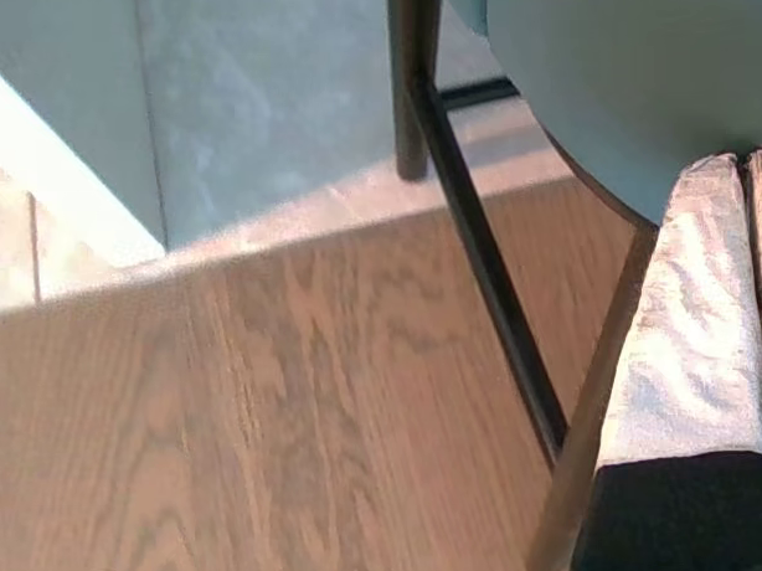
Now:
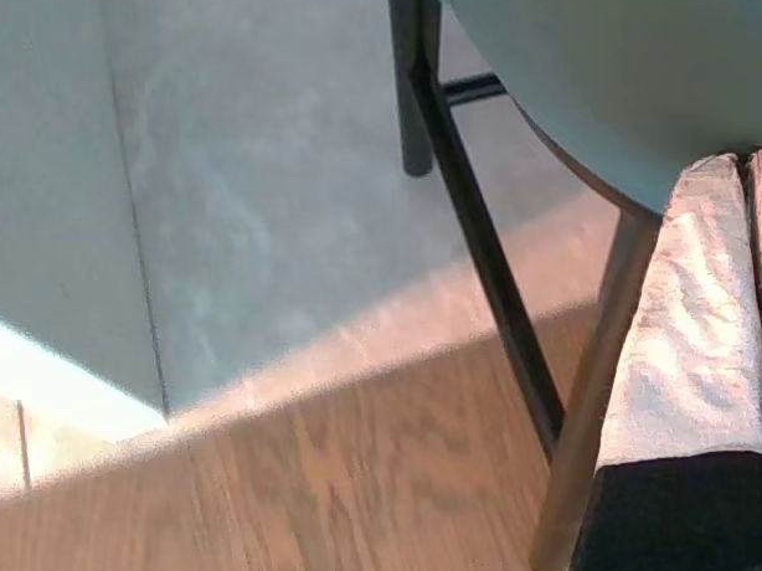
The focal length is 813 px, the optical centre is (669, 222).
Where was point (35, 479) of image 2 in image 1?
[45, 297]
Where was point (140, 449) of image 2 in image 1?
[141, 278]
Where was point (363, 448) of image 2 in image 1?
[345, 291]
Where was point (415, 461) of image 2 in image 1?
[392, 305]
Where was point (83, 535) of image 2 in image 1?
[86, 346]
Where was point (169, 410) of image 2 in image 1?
[169, 246]
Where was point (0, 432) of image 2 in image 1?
[15, 256]
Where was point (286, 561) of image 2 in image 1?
[269, 382]
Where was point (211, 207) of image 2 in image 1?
[216, 76]
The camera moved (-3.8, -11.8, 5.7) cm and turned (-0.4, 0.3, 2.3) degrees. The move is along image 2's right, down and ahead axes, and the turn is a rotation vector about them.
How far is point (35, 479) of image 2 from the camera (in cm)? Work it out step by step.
In image 1: (45, 297)
Lens distortion: too large to triangulate
Estimated depth ≈ 61.6 cm
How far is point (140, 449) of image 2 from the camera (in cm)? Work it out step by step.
In image 1: (141, 278)
Lens distortion: small
Without the rotation = (141, 278) rotated by (0.4, -0.3, -2.3) degrees = (138, 294)
Parallax in y = 294 - 449 = -155 px
Pixels from centre = 294 - 222 = 72 px
Depth = (focal length * move down - pixels from centre * move ahead) / parallax = (813 * (-11.8) - 72 * 5.7) / (-155) = (-9593.4 - 410.4) / (-155) = -10003.8 / (-155) = 64.5 cm
